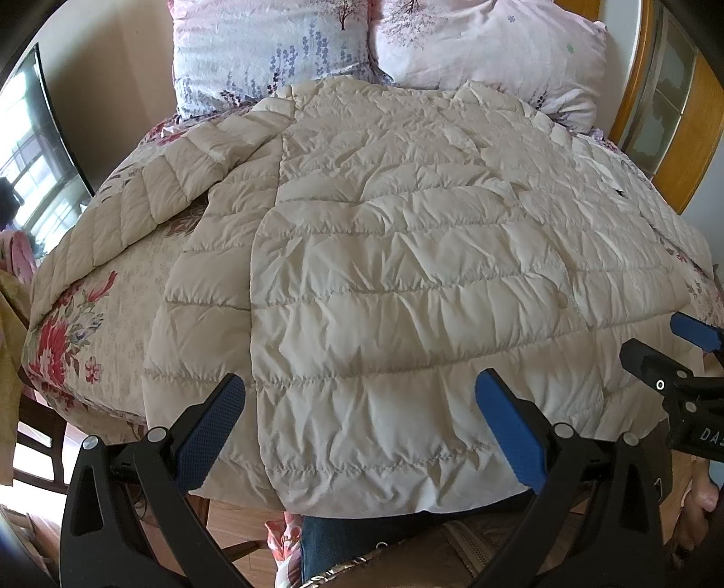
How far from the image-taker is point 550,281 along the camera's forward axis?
0.485 feet

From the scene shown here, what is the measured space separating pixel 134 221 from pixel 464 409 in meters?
0.329

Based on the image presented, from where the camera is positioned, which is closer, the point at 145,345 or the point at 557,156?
the point at 145,345

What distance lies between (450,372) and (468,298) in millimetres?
43

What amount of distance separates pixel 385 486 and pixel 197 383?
0.359 feet

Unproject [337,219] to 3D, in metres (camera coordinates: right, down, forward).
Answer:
(-0.016, -0.050, 0.181)

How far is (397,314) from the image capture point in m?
0.142

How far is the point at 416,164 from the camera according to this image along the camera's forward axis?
0.223m

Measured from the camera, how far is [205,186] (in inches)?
8.82

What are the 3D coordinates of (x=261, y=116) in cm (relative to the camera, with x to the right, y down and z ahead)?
(-13.6, -24.4, 30.9)

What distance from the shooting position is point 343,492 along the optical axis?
4.32 inches

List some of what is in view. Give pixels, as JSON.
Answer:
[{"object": "floral bedsheet", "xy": [82, 326]}]

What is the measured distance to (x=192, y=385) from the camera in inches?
4.93

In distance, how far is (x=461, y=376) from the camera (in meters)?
0.127

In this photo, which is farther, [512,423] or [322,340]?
[322,340]

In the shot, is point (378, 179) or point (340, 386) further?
point (378, 179)

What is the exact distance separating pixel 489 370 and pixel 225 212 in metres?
0.215

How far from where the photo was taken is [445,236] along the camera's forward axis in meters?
0.171
